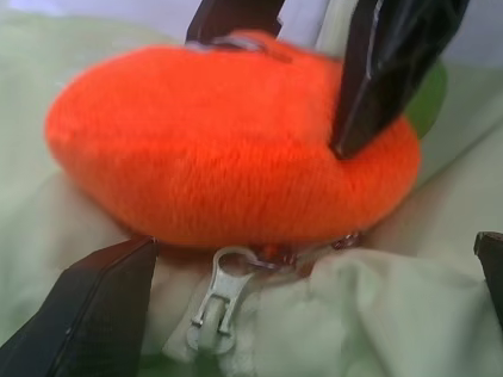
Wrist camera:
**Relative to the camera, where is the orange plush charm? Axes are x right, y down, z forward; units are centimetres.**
(-1.2, -1.4, 9.5)

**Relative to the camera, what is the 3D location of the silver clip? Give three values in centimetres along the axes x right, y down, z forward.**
(-1.0, 2.3, 9.2)

